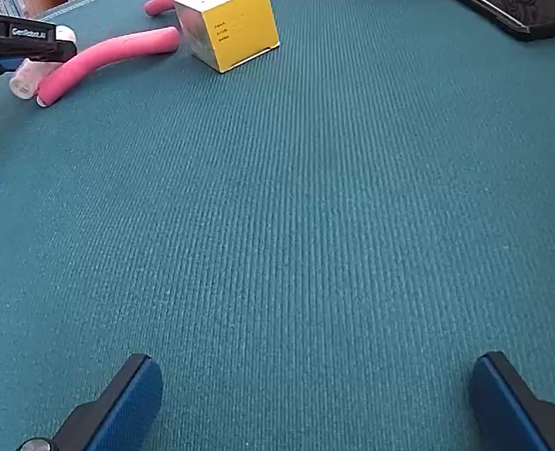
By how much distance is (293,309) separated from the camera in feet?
0.46

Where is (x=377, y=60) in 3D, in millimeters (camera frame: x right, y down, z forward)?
(56, -96, 232)

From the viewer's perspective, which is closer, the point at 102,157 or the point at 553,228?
the point at 553,228

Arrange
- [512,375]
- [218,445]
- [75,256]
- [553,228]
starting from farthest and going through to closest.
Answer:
[75,256] > [553,228] > [218,445] > [512,375]

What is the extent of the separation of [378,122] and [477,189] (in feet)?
0.20

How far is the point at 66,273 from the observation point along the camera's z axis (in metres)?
0.17

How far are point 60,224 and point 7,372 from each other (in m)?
0.08

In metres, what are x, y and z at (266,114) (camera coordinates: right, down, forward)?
(-0.006, -0.057, 0.216)

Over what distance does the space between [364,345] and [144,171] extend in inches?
5.45

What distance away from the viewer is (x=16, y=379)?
0.467ft

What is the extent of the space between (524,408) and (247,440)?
76mm

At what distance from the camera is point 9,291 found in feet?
0.57

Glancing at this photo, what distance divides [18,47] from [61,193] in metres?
0.11

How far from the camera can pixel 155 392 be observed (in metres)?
0.11

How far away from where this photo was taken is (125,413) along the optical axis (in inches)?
3.62

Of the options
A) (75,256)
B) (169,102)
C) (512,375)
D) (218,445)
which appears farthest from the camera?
(169,102)

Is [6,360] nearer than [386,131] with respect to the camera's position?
Yes

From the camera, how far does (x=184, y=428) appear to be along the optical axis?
11.9 centimetres

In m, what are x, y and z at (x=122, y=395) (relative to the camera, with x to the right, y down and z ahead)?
(-0.038, 0.040, 0.094)

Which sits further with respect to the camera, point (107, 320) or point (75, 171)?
point (75, 171)

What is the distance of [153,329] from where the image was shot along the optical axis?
0.15 m

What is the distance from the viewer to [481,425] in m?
0.10

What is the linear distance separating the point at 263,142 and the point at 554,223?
0.431ft
